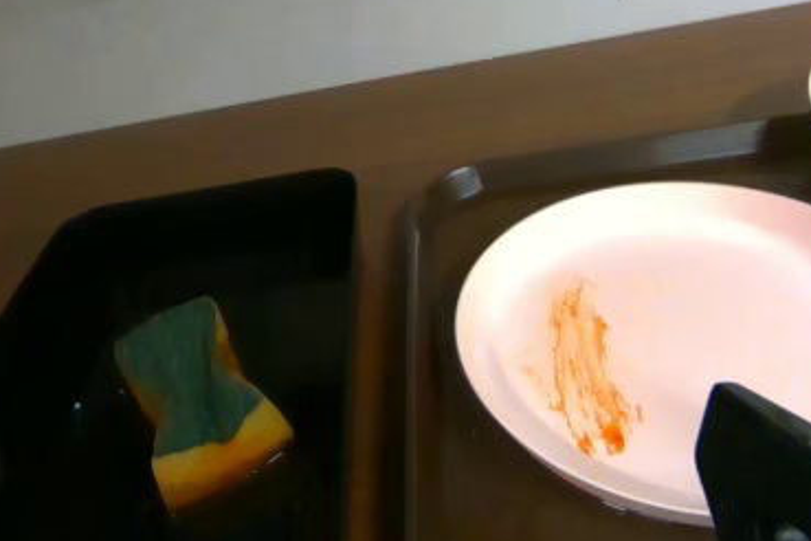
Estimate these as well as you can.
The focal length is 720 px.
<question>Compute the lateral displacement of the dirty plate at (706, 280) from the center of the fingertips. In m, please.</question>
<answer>right by 0.163 m</answer>
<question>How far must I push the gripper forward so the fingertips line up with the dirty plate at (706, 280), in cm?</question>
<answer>20.4 cm</answer>
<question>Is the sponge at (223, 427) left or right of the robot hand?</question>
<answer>left</answer>
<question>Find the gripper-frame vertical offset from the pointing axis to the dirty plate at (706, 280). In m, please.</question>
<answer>down by 0.116 m</answer>
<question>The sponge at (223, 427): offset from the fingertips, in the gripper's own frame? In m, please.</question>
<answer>left by 0.052 m, down by 0.145 m, forward by 0.142 m</answer>
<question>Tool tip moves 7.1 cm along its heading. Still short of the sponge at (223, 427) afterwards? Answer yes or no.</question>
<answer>yes</answer>
